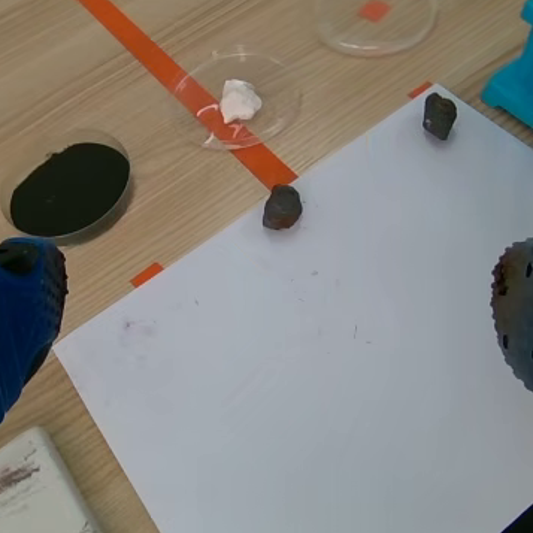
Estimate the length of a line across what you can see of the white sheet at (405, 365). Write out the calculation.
Physical size ~ 18.7 cm
Edge pixels: (303, 216), (512, 520)
Size in pixels = sqrt((512 - 303)**2 + (520 - 216)**2) = 369 px
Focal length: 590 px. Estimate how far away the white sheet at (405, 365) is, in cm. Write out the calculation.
Depth = focal length * physical size / size in pixels = 590 * 18.7 / 369 = 29.9 cm
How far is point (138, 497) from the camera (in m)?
0.281
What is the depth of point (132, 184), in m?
0.385
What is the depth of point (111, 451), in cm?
29.5
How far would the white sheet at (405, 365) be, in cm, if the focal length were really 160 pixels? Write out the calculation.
Depth = focal length * physical size / size in pixels = 160 * 18.7 / 369 = 8.1 cm
